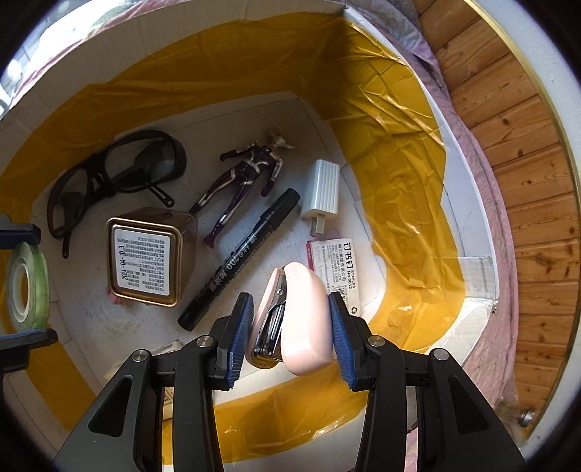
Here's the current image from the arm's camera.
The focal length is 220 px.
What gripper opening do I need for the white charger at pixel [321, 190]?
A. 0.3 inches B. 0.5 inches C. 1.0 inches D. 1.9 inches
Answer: C.
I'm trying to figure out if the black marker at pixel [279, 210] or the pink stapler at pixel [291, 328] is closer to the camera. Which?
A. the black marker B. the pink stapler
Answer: B.
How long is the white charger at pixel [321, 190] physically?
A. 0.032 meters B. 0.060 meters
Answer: B.
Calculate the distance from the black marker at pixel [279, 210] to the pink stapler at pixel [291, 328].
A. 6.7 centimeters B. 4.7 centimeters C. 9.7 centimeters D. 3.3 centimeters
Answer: C.
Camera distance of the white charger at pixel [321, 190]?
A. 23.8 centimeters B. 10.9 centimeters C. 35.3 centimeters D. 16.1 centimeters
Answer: D.
